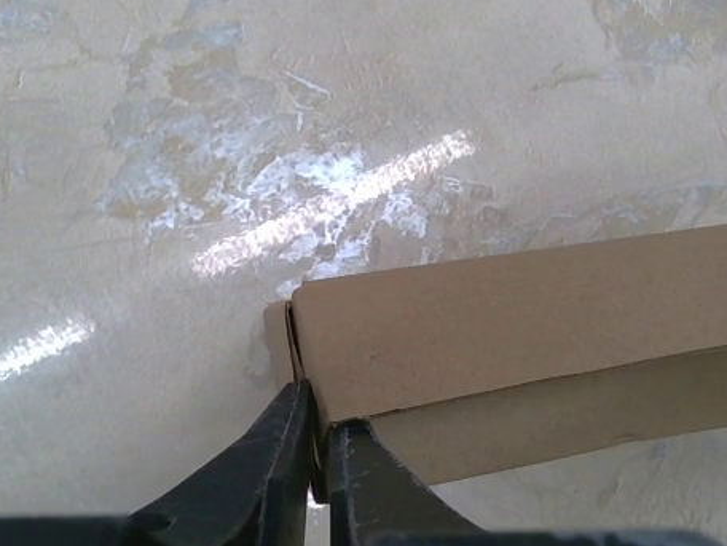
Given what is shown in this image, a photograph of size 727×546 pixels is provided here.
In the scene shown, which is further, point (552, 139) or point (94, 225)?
point (552, 139)

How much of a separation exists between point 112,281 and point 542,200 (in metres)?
0.178

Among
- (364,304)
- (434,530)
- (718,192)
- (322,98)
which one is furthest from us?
(718,192)

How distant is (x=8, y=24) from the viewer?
0.233 m

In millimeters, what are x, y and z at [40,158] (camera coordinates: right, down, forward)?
(-121, -43, 231)

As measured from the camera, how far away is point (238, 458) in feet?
0.317

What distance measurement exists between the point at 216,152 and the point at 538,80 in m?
0.141

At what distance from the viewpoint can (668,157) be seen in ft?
0.925

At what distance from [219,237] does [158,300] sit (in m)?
0.033

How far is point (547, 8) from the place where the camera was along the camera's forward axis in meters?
0.277

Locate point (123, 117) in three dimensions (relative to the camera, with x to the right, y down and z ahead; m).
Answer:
(-0.092, -0.059, 0.238)

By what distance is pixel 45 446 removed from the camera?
0.221 meters

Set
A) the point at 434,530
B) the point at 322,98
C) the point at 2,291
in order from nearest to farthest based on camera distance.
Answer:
the point at 434,530 → the point at 2,291 → the point at 322,98

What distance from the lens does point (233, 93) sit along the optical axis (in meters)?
0.247

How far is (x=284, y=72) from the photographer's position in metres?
0.252

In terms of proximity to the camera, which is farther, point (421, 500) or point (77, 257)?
point (77, 257)

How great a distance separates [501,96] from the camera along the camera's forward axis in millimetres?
269

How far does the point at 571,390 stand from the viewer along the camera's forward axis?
0.523 ft

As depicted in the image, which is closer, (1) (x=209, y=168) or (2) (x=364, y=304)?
(2) (x=364, y=304)

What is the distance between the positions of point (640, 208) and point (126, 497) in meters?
0.243

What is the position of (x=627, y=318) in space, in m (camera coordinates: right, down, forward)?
(0.062, 0.011, 0.146)

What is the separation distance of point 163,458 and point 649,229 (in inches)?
8.87

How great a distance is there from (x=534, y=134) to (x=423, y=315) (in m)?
0.157
